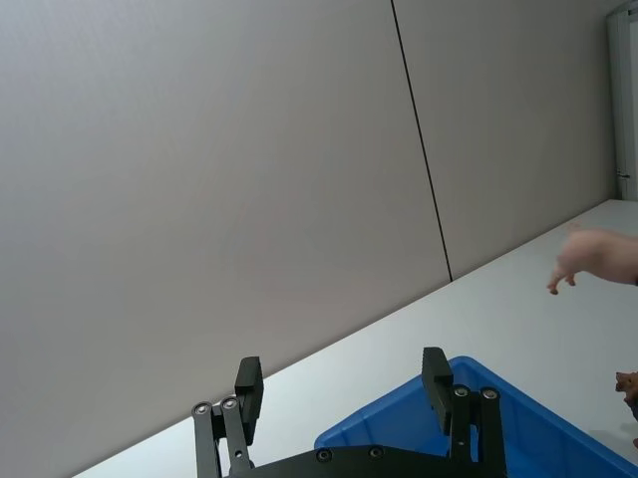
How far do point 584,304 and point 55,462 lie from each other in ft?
2.39

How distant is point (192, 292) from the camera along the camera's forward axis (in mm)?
530

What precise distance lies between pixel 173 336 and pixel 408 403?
32.2 cm

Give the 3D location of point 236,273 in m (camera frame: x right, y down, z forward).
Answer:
(-0.117, 0.056, 0.548)

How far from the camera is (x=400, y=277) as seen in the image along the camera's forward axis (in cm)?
65.4

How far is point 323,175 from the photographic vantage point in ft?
1.87

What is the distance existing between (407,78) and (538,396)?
1.499ft

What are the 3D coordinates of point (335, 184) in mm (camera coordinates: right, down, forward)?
(22, -72, 579)

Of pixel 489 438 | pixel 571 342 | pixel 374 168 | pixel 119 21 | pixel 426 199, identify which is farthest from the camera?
pixel 426 199

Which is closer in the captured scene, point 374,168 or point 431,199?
point 374,168

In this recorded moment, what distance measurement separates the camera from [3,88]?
0.42 m

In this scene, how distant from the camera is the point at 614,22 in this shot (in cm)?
68.7

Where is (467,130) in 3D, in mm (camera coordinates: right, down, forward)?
(242, -170, 647)

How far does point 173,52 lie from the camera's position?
0.47 metres

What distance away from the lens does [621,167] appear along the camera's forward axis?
77.0 cm

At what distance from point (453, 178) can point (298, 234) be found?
283mm

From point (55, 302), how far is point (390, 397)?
0.41 meters

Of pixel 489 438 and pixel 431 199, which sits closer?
pixel 489 438

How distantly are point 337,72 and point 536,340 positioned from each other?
442 mm

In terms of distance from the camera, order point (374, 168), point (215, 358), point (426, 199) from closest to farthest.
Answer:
point (215, 358)
point (374, 168)
point (426, 199)

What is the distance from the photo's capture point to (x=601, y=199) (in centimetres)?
79.9

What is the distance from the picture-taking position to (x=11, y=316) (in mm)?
455

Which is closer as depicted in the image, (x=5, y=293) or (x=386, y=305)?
(x=5, y=293)
